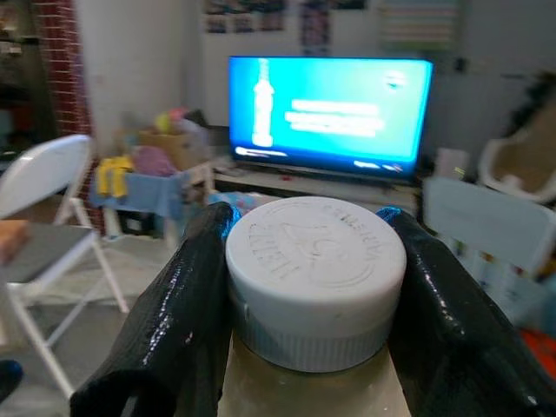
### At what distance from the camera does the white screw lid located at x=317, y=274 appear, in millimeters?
around 65 mm

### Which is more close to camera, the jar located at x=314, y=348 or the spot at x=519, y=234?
the jar located at x=314, y=348

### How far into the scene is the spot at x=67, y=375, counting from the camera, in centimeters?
around 111.7 cm

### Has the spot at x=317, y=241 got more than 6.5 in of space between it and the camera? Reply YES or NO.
NO

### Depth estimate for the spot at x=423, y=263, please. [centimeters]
around 6.8 cm

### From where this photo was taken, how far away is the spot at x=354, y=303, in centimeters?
around 6.1 cm

